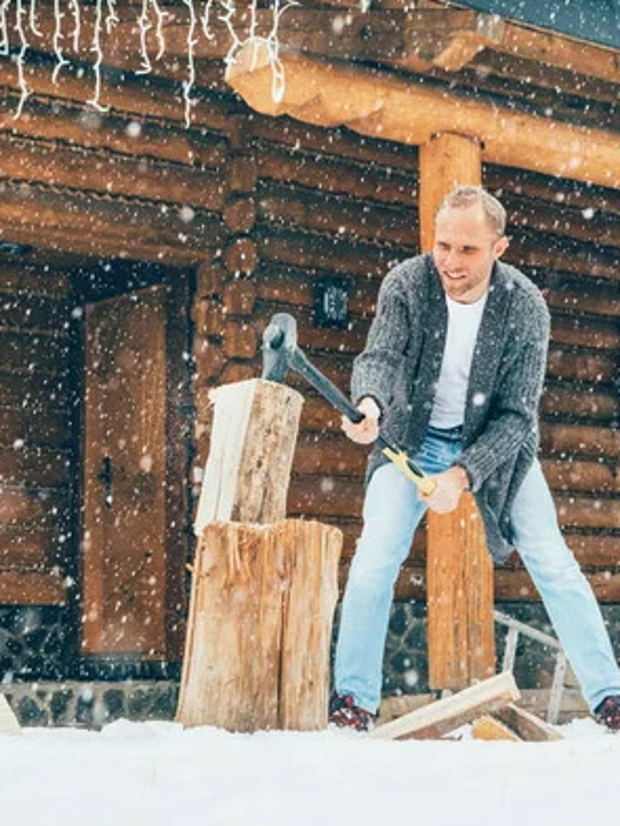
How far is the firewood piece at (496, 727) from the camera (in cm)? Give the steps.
Endpoints: (471, 735), (519, 736)
True size ≈ 13.8 cm
Apparent size = √((519 - 471)² + (736 - 735)²) = 48 px
Focal length ≈ 1480 px
Depth = focal length · true size / apparent size = 1480 · 13.8 / 48 = 425.5 cm
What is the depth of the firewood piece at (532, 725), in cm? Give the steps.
Endpoints: (501, 708), (553, 741)
True size ≈ 18.4 cm
Apparent size = √((553 - 501)² + (741 - 708)²) = 62 px
Depth = focal length · true size / apparent size = 1480 · 18.4 / 62 = 439.2 cm
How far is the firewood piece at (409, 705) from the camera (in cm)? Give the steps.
Endpoints: (378, 719), (436, 693)
True size ≈ 30.5 cm
Apparent size = √((436 - 378)² + (719 - 693)²) = 64 px
Depth = focal length · true size / apparent size = 1480 · 30.5 / 64 = 705.3 cm
